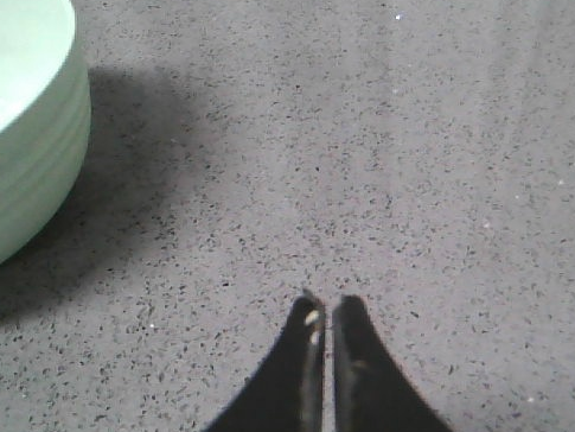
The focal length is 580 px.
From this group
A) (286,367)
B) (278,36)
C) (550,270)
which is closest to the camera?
(286,367)

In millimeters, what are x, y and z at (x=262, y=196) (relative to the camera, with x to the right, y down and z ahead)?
(-13, -11, 315)

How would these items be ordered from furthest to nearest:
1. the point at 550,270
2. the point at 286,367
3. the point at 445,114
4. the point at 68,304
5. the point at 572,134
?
the point at 445,114 > the point at 572,134 > the point at 68,304 > the point at 550,270 > the point at 286,367

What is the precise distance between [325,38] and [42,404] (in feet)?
0.94

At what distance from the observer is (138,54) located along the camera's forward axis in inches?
16.79

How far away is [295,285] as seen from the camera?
0.27 m

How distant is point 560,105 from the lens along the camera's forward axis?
0.33 metres

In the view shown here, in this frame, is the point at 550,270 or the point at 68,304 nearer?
the point at 550,270

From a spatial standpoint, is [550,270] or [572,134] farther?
[572,134]

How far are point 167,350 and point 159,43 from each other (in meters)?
0.26

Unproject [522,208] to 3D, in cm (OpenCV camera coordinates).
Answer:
(11.8, -0.4, 28.5)

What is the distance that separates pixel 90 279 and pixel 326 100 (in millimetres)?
173

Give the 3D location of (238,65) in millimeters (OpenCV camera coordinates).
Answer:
(-34, -104, 400)

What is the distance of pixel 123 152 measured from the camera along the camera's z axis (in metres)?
0.35

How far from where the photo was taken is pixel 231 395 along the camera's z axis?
244 mm

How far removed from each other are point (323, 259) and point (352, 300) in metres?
0.17

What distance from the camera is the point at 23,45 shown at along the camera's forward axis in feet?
1.10

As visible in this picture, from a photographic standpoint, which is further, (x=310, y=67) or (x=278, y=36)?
(x=278, y=36)

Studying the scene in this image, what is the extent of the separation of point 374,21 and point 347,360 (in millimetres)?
372

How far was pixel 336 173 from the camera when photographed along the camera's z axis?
1.045 feet

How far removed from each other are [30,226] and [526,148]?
0.829 feet

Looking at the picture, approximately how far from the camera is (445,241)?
278 millimetres

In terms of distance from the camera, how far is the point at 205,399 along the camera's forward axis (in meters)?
0.24
